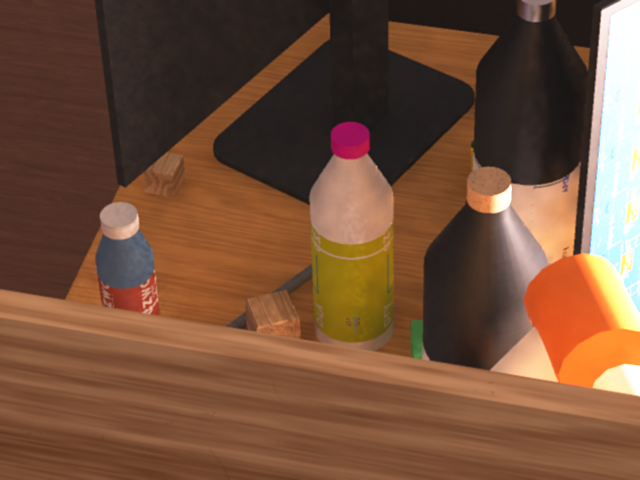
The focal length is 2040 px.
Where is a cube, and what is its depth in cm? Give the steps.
Position in the image: (273, 315)
Endpoints: (246, 317), (297, 314)
Apparent size = sqrt((297 - 246)^2 + (317 - 314)^2) = 51 px
Physical size: about 4.3 cm
Depth = focal length * physical size / apparent size = 2040 * 4.3 / 51 = 172.0 cm
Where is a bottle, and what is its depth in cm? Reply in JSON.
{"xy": [534, 121], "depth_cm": 157.2}
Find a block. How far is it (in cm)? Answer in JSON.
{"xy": [165, 175], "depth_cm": 183.1}
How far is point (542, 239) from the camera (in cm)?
166.0
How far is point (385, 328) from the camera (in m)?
1.697
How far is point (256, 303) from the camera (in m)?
1.696
